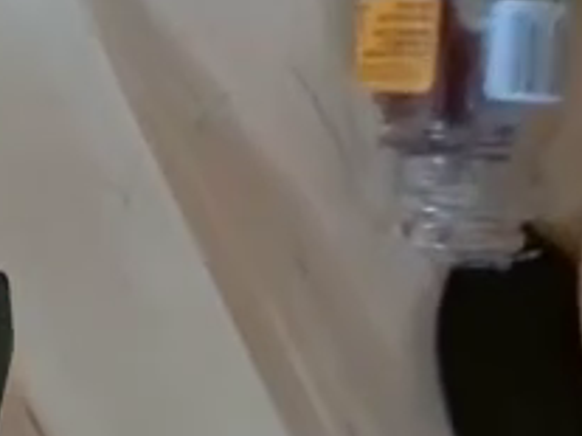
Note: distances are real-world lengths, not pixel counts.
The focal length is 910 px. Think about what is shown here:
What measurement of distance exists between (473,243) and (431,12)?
45mm

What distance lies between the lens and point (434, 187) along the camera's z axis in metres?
0.17

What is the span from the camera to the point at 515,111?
17.0 centimetres

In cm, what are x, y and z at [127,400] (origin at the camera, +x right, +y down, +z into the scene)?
(-3.5, 3.9, 19.6)

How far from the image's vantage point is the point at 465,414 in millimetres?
206

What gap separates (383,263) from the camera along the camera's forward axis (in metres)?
0.21

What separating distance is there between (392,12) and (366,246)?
58 millimetres

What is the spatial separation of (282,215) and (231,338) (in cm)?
2.9

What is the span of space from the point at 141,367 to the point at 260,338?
0.087 feet

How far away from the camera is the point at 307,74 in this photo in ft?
0.65

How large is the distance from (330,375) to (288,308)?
0.02 m

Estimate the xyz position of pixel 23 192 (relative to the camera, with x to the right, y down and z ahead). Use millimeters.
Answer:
(-54, -5, 183)

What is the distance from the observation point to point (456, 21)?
0.17 metres

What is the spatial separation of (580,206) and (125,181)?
0.359 feet

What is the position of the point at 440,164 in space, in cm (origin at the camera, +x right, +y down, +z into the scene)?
(2.8, -1.0, 17.4)

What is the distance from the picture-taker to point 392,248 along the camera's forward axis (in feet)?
0.69

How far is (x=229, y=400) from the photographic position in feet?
0.67

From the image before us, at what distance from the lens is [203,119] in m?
0.19
